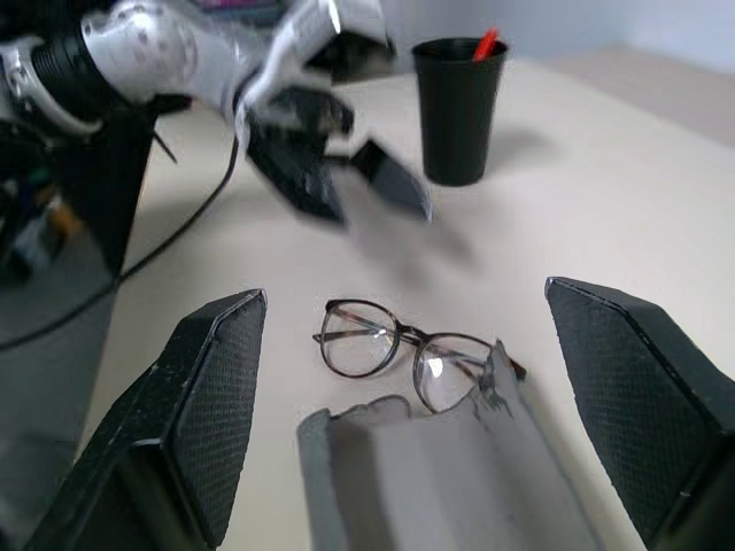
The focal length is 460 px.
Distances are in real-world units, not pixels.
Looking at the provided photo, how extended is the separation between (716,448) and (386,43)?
25.1 cm

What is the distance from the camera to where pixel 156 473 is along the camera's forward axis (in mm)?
58

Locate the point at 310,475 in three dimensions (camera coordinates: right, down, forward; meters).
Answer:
(-0.025, 0.099, 0.222)

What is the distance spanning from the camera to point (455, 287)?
12.56 inches

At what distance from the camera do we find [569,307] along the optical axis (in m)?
0.093

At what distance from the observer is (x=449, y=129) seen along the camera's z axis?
389 mm

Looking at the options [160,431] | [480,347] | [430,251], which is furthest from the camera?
[430,251]

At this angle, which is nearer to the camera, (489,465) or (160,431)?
(160,431)

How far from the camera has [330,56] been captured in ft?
0.863

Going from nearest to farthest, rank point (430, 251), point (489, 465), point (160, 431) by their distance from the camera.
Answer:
1. point (160, 431)
2. point (489, 465)
3. point (430, 251)

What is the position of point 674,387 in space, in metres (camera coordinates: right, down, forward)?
(0.043, 0.016, 0.062)

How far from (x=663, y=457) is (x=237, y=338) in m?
0.070

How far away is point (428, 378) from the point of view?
0.263 meters

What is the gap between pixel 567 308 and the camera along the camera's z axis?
0.305 feet

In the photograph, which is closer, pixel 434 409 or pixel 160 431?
pixel 160 431

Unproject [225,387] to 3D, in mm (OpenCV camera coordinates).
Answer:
(-22, 18, 74)

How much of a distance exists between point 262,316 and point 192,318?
0.083 feet

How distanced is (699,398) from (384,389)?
20.9cm

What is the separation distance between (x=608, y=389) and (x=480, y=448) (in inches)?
6.40

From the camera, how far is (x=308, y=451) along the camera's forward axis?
0.760 feet

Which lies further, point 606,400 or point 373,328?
point 373,328

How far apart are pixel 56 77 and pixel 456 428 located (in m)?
0.336

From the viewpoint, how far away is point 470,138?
39.6 cm
